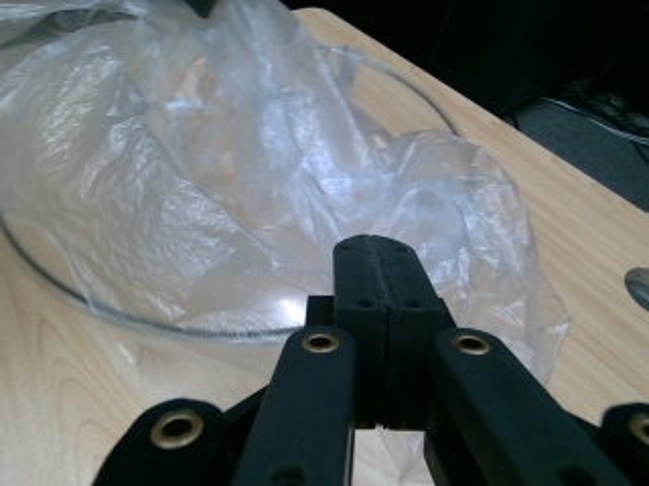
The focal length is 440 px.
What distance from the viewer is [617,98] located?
6.191ft

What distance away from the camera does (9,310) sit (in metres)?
0.278

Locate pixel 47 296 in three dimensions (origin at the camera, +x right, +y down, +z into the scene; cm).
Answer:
(-17.9, 3.5, 28.6)

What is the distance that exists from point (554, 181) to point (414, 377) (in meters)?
0.401

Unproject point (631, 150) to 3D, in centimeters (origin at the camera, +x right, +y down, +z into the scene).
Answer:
(116.3, -34.9, 163.5)

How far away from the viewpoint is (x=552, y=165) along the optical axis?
43.3 centimetres

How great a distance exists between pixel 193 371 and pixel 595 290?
29.4 cm

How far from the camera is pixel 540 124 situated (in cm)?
169.3

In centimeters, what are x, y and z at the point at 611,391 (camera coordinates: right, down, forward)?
(18.4, 9.5, 27.7)

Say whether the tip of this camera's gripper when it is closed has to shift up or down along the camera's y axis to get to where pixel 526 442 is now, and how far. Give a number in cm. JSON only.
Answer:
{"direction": "down", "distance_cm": 1.6}

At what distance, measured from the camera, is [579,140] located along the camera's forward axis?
165.1cm

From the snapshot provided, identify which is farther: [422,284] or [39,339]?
[39,339]

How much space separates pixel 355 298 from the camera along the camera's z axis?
8.5 cm

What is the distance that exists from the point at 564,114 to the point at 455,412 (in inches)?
79.96

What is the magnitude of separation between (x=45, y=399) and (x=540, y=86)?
1.882 meters

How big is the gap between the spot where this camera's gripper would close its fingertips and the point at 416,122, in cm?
38.1

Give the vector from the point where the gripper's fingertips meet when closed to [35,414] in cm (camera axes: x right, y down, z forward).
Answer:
(-16.6, 8.6, 12.6)

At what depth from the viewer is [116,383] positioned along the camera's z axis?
0.253 m

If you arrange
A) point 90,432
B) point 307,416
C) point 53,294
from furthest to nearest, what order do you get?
point 53,294, point 90,432, point 307,416

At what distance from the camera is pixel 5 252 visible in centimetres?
30.6

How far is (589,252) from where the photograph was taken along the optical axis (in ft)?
1.172

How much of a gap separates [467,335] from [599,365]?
0.905 ft

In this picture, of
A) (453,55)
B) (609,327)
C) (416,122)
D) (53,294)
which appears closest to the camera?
(53,294)

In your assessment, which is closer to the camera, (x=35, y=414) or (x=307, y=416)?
(x=307, y=416)

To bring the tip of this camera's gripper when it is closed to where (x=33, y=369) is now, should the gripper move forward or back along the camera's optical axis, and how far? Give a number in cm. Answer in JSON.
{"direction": "forward", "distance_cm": 14.2}

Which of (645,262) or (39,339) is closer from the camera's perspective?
(39,339)

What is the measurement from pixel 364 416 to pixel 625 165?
1873 millimetres
